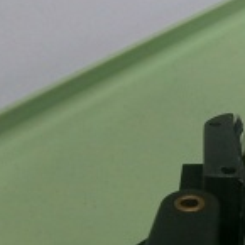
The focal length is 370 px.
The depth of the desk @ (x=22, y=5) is 22.1 cm.
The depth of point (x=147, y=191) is 15.9 cm.
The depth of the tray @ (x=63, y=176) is 16.4 cm.
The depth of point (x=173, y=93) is 18.6 cm.
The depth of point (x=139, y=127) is 17.6 cm.
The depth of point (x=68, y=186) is 16.2 cm.
